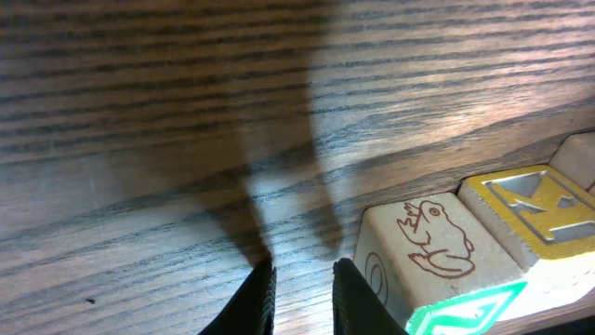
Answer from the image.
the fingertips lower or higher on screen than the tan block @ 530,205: lower
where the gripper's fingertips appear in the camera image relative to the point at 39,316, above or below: above
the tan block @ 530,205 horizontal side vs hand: right
